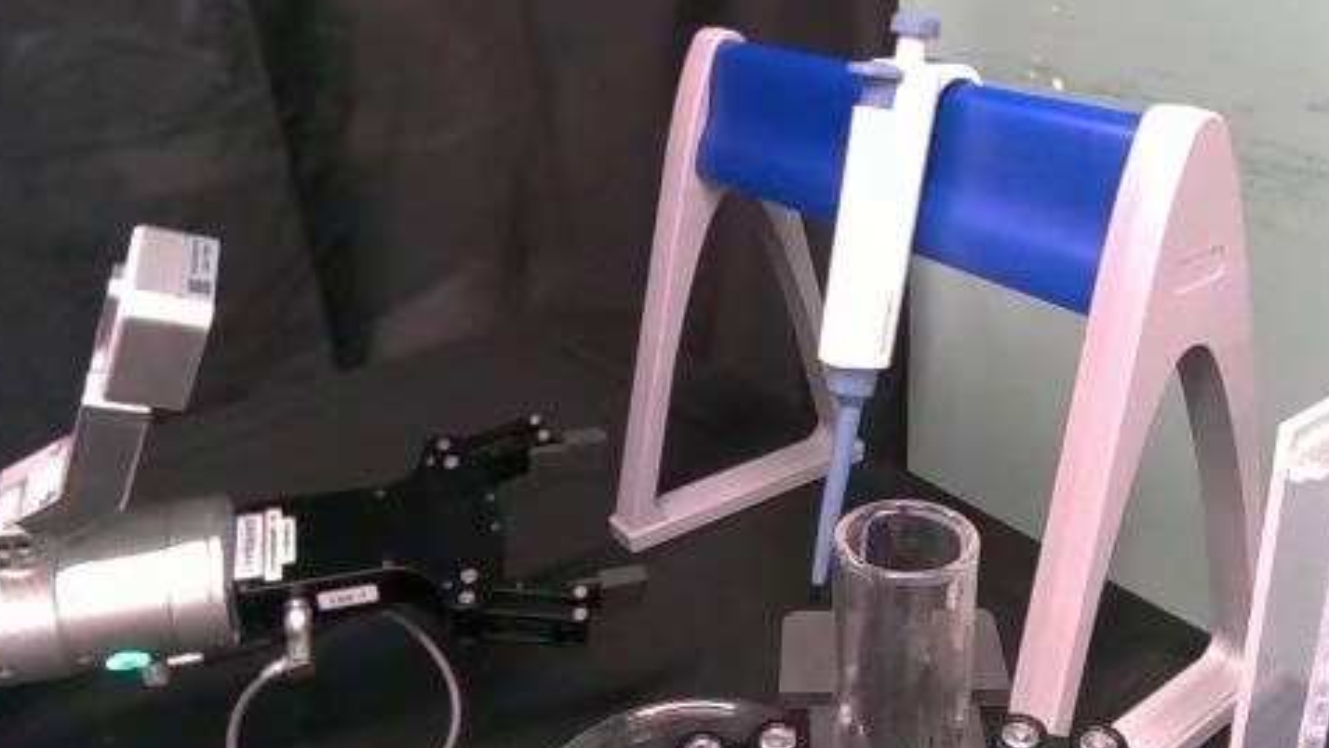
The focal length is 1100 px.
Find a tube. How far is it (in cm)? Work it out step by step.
Pixel: (908, 554)
Edges: (839, 684), (970, 687)
Apparent size = √((970 − 839)² + (687 − 684)²) = 131 px
True size ≈ 1.7 cm
Depth = focal length × true size / apparent size = 1100 × 1.7 / 131 = 14.3 cm
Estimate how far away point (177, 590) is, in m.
0.387
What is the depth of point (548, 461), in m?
0.491
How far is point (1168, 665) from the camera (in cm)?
51.2
